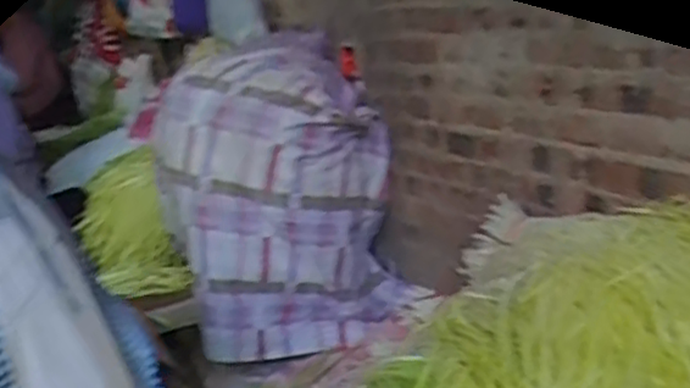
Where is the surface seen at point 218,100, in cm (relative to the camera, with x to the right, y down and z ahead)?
(-24.8, -18.3, 143.8)

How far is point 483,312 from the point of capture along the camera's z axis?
3.662ft

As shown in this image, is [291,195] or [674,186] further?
[291,195]

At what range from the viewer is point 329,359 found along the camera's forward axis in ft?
4.929

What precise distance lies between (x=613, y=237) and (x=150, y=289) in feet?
3.833

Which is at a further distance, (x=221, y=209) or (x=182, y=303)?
(x=182, y=303)

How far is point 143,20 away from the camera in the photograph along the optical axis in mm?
2747

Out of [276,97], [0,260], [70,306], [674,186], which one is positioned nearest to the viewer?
[0,260]

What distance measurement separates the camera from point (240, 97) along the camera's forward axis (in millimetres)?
1430

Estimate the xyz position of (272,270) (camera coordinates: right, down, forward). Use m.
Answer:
(-0.152, 0.159, 1.533)

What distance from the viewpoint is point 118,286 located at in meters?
1.893

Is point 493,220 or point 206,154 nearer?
point 493,220

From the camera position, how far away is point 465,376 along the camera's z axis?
1.042m

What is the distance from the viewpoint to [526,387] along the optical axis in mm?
972

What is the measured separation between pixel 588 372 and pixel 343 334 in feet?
2.614

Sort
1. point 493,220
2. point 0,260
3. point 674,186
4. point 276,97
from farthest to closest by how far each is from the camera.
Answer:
1. point 276,97
2. point 493,220
3. point 674,186
4. point 0,260

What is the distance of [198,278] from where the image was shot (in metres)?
1.521

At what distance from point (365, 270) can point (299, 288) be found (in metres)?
0.181

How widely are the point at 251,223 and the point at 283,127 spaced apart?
0.706 ft

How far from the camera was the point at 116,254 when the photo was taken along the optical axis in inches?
77.53

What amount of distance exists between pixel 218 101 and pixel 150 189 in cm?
63.6

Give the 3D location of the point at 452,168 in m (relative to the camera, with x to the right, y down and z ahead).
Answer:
(0.207, -0.048, 1.407)

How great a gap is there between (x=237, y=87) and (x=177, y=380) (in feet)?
1.854
